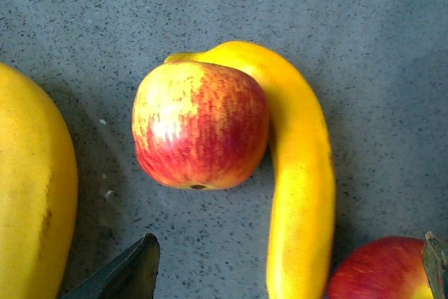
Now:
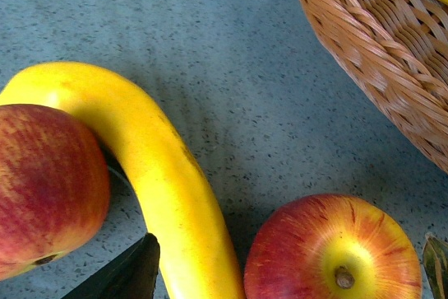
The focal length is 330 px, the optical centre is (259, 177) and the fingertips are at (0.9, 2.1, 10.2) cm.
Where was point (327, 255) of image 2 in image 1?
[419, 292]
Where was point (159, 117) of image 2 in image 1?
[320, 121]
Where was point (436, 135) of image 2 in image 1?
out of view
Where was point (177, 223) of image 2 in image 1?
[303, 208]
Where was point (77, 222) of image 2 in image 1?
[238, 172]
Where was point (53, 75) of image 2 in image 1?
[255, 55]
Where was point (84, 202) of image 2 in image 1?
[250, 160]
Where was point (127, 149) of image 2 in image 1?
[289, 135]
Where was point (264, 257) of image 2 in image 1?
[368, 267]
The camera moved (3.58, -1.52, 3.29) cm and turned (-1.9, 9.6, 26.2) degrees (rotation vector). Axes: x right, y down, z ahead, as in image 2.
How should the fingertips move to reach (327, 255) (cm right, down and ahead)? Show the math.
Same point in image 1: (419, 292)
Lens distortion: small
Without the rotation = (419, 292) rotated by (1.9, -9.6, -26.2) degrees = (384, 209)
Disparity in x = 384 − 327 = 57 px
Pixels from centre = 384 − 259 = 125 px
Depth = (focal length × move right − pixels from centre × move ahead) ÷ disparity = (330 × 3.58 − 125 × 3.29) ÷ 57 = (1181.4 − 411.25) ÷ 57 = 770.15 ÷ 57 = 13.5 cm
Right of the camera = (x − centre x) × depth ÷ focal length = (327 − 259) × 13.5 ÷ 330 = 2.8 cm
Down from the camera = (y − centre y) × depth ÷ focal length = (255 − 177) × 13.5 ÷ 330 = 3.2 cm
Offset = (right, down, depth) − fingertips = (2.8, 3.2, 13.5) − (0.9, 2.1, 10.2) = (1.9, 1.1, 3.3) cm
Would the fingertips close on that exact spot? no
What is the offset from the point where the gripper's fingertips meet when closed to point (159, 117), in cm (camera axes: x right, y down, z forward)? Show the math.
Same point in image 1: (320, 121)
Lens distortion: small
Without the rotation = (320, 121) rotated by (1.9, -9.6, -26.2) degrees = (233, 102)
Disparity in x = 233 − 159 = 74 px
Pixels from centre = 233 − 259 = -26 px
Depth = (focal length × move right − pixels from centre × move ahead) ÷ disparity = (330 × 3.58 − (-26) × 3.29) ÷ 74 = (1181.4 − (-85.54)) ÷ 74 = 1266.94 ÷ 74 = 17.1 cm
Right of the camera = (x − centre x) × depth ÷ focal length = (159 − 259) × 17.1 ÷ 330 = -5.2 cm
Down from the camera = (y − centre y) × depth ÷ focal length = (117 − 177) × 17.1 ÷ 330 = -3.1 cm
Offset = (right, down, depth) − fingertips = (-5.2, -3.1, 17.1) − (0.9, 2.1, 10.2) = (-6.1, -5.2, 6.9) cm
Would the fingertips close on that exact spot? no
